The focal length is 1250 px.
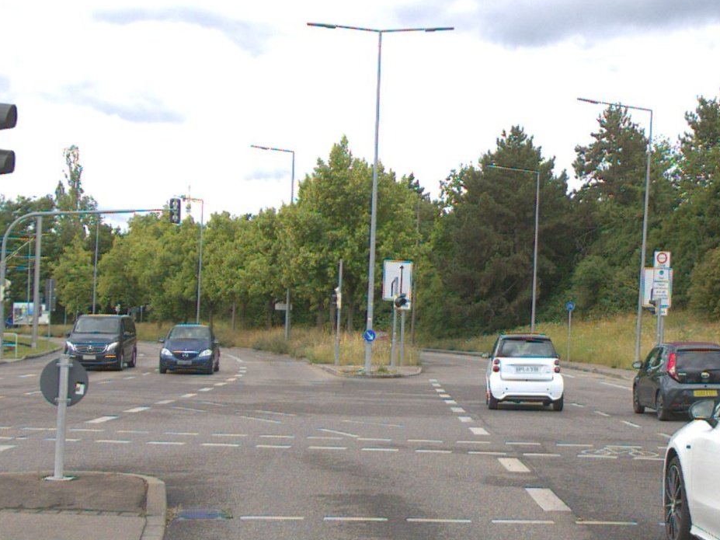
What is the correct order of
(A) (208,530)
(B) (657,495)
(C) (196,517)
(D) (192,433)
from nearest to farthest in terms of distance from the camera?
(A) (208,530)
(C) (196,517)
(B) (657,495)
(D) (192,433)

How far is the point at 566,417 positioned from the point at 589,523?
1388 centimetres

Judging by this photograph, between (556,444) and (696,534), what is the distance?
9.09 metres

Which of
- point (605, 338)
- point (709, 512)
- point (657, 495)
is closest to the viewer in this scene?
point (709, 512)

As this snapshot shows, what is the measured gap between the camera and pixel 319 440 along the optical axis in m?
17.3

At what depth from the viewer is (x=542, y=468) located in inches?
551

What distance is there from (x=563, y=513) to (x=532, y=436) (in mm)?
8227

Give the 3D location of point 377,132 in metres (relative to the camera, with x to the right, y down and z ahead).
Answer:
(0.61, -4.45, 43.06)

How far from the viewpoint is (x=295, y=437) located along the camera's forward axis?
58.7 feet

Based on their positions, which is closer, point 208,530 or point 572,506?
point 208,530

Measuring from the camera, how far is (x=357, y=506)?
1083 centimetres

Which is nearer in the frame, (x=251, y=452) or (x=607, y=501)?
(x=607, y=501)

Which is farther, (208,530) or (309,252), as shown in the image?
(309,252)

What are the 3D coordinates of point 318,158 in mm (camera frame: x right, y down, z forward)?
(-2026, -5309, 63414)

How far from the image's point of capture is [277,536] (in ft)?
30.6

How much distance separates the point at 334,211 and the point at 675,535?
53.8m

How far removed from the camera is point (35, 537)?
8.84 m

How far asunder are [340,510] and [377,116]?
3313 centimetres

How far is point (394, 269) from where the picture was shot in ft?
175

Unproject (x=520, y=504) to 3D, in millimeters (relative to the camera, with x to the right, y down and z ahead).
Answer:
(1435, 1994, 11047)

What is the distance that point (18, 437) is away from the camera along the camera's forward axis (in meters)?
17.0

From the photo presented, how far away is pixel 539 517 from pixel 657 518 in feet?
3.26

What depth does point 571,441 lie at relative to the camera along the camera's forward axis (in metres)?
17.8
